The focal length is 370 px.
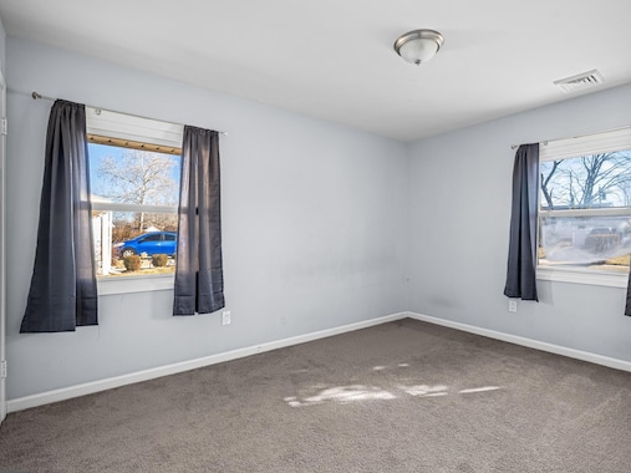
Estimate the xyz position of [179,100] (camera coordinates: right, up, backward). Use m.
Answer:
(-1.19, 1.21, -3.34)

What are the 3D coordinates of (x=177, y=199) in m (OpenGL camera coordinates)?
(-1.21, 0.33, -3.35)

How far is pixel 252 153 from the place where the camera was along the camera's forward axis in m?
3.76

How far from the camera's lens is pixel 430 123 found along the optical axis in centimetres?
439

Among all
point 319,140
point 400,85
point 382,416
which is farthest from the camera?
point 319,140

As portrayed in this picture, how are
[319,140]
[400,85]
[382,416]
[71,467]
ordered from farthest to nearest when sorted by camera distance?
[319,140] → [400,85] → [382,416] → [71,467]

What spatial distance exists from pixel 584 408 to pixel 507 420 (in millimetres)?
638

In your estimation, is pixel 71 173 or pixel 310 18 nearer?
pixel 310 18

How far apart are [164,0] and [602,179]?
3920 mm

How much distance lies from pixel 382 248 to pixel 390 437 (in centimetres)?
301

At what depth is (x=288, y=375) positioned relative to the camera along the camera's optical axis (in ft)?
10.6

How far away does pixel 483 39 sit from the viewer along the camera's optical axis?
2.49 metres

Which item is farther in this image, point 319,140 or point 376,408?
point 319,140

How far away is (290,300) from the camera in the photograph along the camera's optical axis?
4081 mm

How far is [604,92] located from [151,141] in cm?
409

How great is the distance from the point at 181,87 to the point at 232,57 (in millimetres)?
721

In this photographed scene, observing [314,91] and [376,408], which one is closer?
[376,408]

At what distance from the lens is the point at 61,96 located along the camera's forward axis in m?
2.83

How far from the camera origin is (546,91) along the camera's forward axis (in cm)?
333

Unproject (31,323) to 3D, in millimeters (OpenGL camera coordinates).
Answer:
(-1920, -587, -2643)

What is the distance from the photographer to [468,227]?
447 centimetres

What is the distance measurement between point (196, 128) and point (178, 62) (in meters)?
0.55

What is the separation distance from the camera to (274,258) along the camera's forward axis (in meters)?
3.95
